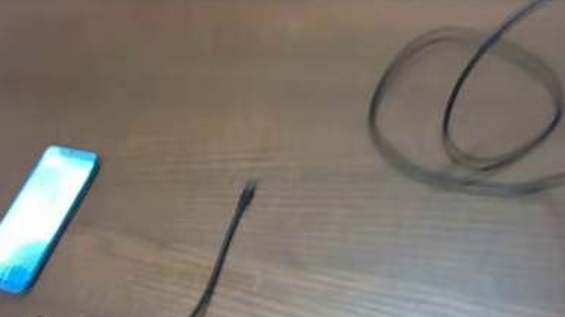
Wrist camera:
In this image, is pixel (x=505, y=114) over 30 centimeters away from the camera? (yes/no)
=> Yes
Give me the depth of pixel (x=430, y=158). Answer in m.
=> Looks like 0.458 meters.
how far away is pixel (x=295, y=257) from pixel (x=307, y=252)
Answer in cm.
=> Estimated: 1.1 centimeters.
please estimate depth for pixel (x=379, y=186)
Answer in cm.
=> 45.3 centimeters.
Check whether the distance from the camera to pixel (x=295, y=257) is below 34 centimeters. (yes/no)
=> No
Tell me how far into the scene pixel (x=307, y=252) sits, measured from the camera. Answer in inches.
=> Looks like 16.9 inches.
